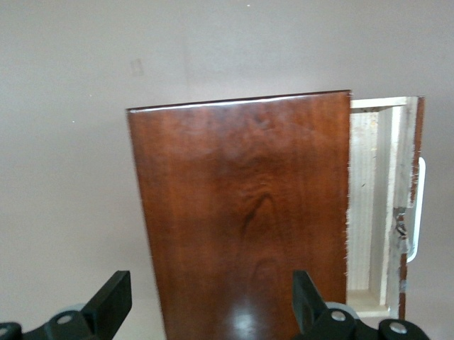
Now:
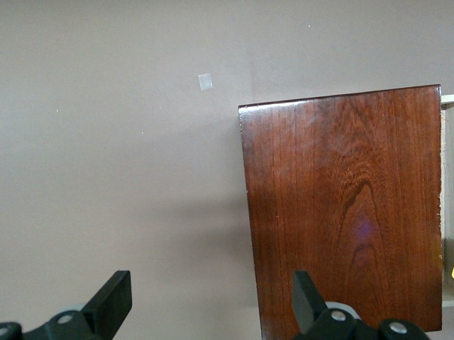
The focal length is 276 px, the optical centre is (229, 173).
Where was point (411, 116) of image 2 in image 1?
[317, 125]
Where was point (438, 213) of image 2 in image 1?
[344, 230]
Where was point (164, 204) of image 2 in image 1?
[101, 195]
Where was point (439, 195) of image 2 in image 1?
[346, 212]
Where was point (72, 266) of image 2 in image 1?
[15, 252]
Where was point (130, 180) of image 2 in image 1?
[65, 170]
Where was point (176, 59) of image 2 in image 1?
[104, 41]
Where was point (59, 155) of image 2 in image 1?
out of view
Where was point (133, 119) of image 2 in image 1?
[63, 107]
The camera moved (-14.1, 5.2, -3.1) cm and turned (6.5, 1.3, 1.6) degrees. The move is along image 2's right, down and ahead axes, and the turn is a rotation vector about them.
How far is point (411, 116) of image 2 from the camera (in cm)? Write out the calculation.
Same point in image 1: (317, 125)
Lens distortion: small
Corrected for the turn = (317, 125) rotated by (-6.5, -1.3, -1.6) degrees = (308, 155)
Shift in x = 308 - 411 = -103 px
Pixels from centre = 308 - 229 = 79 px
Depth = (focal length · move right - pixels from centre · move ahead) / shift = (276 · (-14.1) - 79 · (-3.1)) / (-103) = (-3891.6 - (-244.9)) / (-103) = -3646.7 / (-103) = 35.4 cm
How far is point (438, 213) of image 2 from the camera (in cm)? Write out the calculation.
Same point in image 1: (344, 230)
Lens distortion: small
Corrected for the turn = (344, 230) rotated by (-6.5, -1.3, -1.6) degrees = (342, 260)
Shift in x = 342 - 438 = -96 px
Pixels from centre = 342 - 229 = 113 px
Depth = (focal length · move right - pixels from centre · move ahead) / shift = (276 · (-14.1) - 113 · (-3.1)) / (-96) = (-3891.6 - (-350.3)) / (-96) = -3541.3 / (-96) = 36.9 cm
